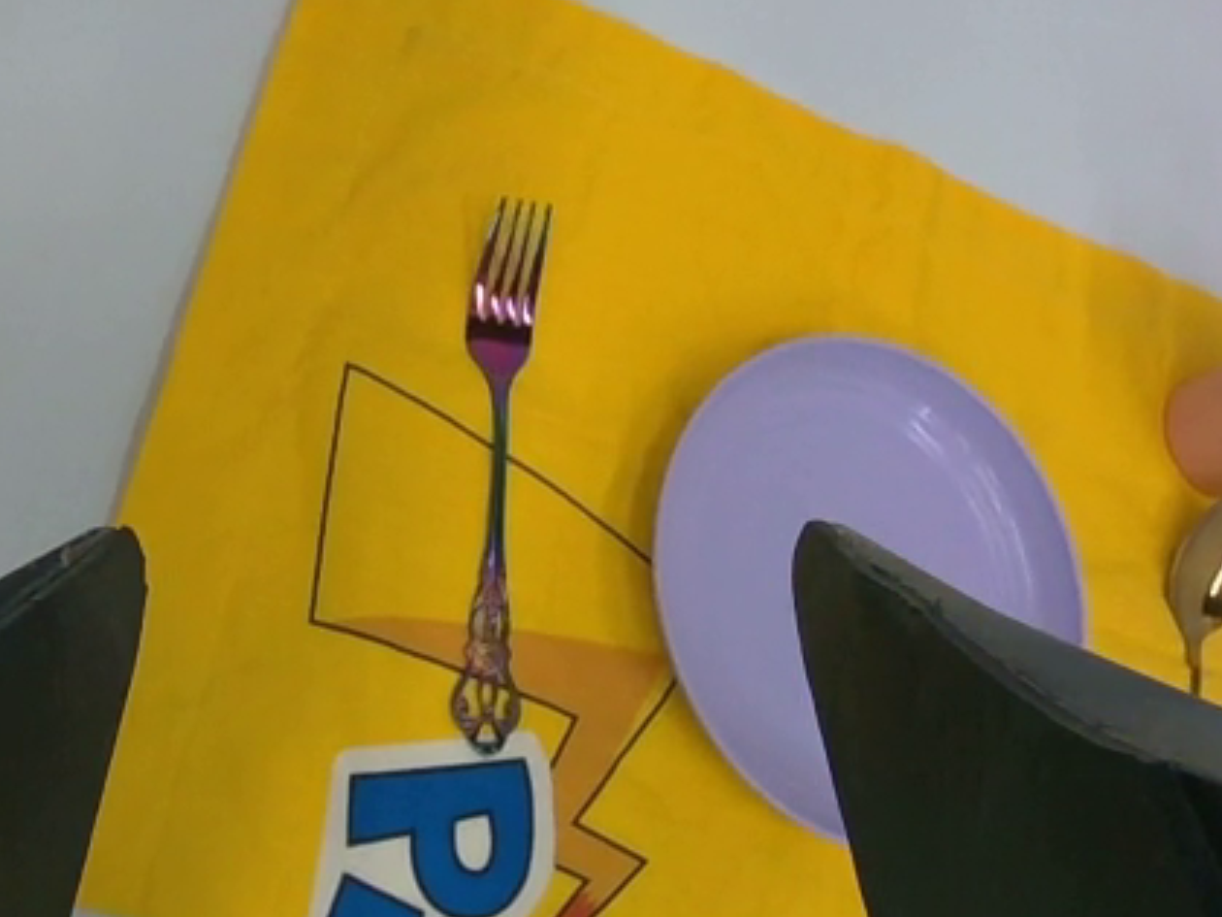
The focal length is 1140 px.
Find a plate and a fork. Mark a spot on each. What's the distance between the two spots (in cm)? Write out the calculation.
Plate: pixel (839, 429), depth ≈ 47.1 cm
Fork: pixel (504, 304), depth ≈ 43.8 cm
Offset in the image plane ≈ 14.9 cm
Depth offset = 47.1 - 43.8 = 3.3 cm
Total distance = √(offset in the image plane² + depth offset²) = √(14.9² + 3.3²) = 15.3 cm
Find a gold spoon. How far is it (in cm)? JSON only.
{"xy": [1214, 560], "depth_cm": 50.3}
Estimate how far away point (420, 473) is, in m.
0.410
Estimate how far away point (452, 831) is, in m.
0.381
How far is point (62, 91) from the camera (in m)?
0.406
